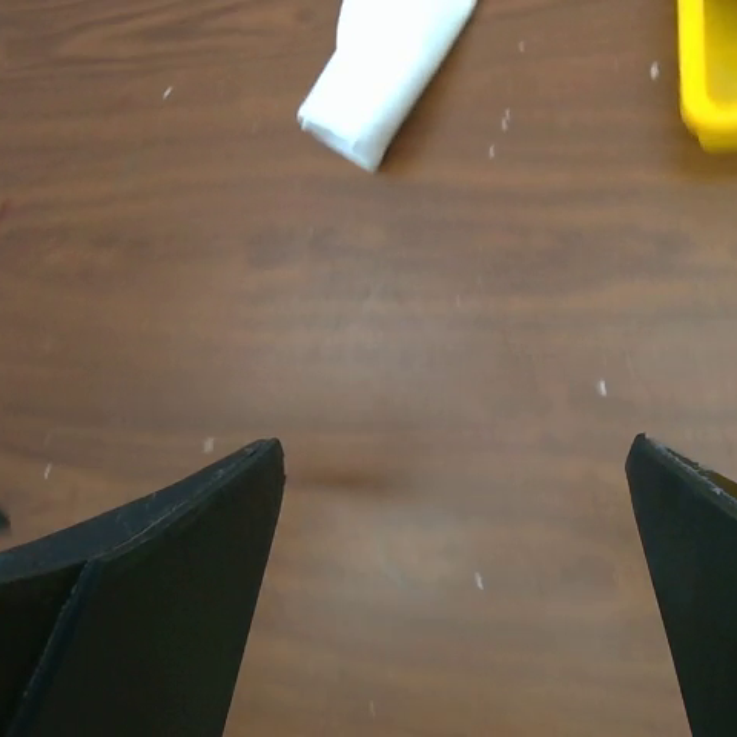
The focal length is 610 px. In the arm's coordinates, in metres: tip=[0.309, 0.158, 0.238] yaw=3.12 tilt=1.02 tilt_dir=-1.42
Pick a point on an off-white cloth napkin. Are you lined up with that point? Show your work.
Off-white cloth napkin: pixel (393, 42)
Spot straight below the gripper: (562, 451)
Offset right in the image ≈ -0.094 m
Offset up in the image ≈ 0.254 m
Image right, in the arm's axes = (cos(yaw), sin(yaw)) = (cos(3.12), sin(3.12)) = (-1.000, 0.022)
Image up, in the arm's axes = (-sin(yaw), cos(yaw)) = (-0.022, -1.000)
Move = offset right × image right + offset up × image up = -0.094 × (-1.000, 0.022) + 0.254 × (-0.022, -1.000) = (0.088, -0.256) m
New position = tip + move = (0.309, 0.158) + (0.088, -0.256) = (0.397, -0.098) m
Length of the move = √(0.088² + (-0.256)²) = 0.271 m
Lined up (within 0.02 m)? 0.271 ≥ 0.02, so no
